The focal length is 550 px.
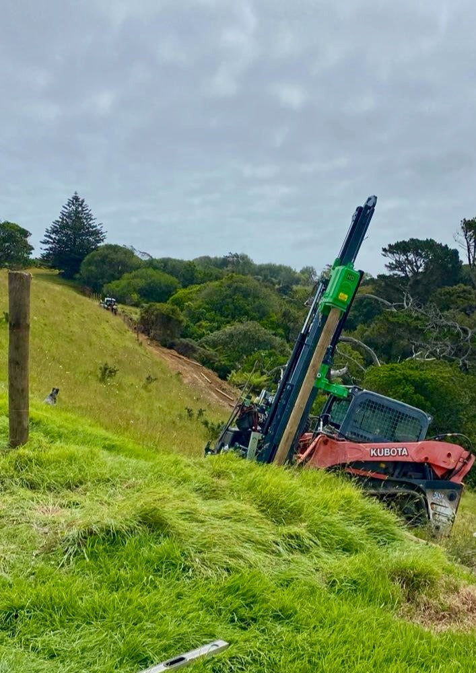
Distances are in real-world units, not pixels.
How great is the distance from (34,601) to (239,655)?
1128mm

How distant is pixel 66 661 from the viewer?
8.36 ft

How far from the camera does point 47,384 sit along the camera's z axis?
12.5 metres

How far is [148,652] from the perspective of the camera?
2.65 meters

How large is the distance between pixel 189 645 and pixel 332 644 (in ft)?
2.50

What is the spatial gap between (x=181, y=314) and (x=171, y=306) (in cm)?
220

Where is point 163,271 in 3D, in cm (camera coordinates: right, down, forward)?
(-730, -641, 5431)

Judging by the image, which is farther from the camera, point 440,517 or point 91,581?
point 440,517

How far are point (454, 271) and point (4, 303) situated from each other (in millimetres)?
26308

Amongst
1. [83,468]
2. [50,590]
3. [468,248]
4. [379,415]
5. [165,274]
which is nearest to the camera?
[50,590]

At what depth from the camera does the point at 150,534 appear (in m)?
3.70

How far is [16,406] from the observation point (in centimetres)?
544

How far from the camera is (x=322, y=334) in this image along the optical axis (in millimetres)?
6668

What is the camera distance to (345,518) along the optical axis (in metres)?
4.80

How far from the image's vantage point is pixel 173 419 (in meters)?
15.4

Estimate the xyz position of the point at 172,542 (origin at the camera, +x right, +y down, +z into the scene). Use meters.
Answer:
(-0.43, 1.36, 3.62)

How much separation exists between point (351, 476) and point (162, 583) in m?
3.98

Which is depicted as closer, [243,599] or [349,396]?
[243,599]

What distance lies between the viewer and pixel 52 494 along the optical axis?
14.4 feet

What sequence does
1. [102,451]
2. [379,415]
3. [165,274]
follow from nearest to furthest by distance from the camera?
[102,451], [379,415], [165,274]

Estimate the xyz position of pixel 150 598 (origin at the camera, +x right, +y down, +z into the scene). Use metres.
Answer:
(-0.48, 1.45, 3.05)

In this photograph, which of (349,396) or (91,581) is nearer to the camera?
(91,581)

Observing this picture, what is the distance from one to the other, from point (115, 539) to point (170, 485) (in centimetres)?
127
